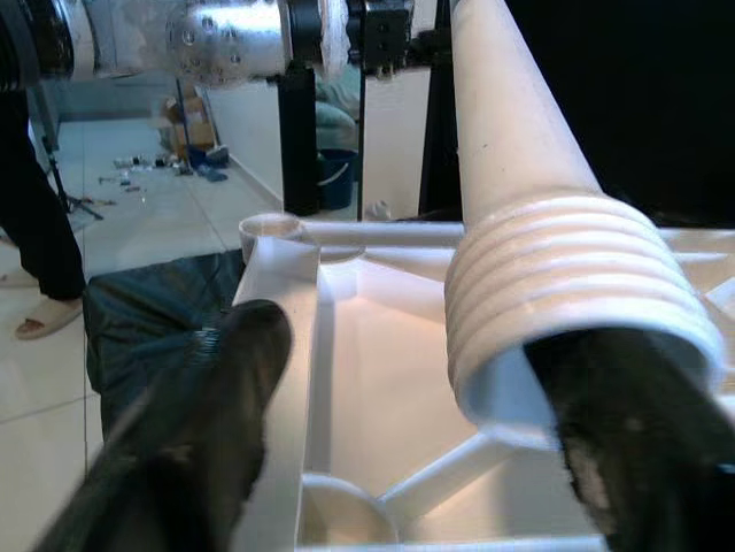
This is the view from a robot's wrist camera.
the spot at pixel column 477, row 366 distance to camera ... 7 centimetres.
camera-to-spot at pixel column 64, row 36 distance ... 21 centimetres.
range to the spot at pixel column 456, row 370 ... 8 centimetres.
